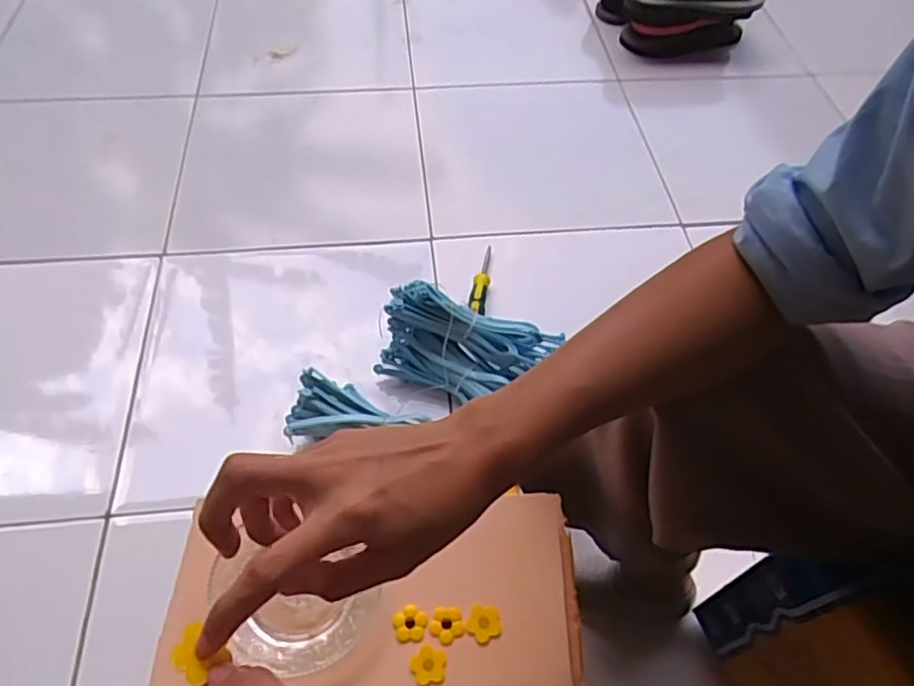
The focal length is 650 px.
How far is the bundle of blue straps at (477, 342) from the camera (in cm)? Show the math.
Edge pixels: (390, 289), (553, 352)
Actual size ~ 21.5 cm
Apparent size = sqrt((553 - 390)**2 + (352 - 289)**2) = 175 px
Depth = focal length * actual size / apparent size = 650 * 21.5 / 175 = 79.9 cm
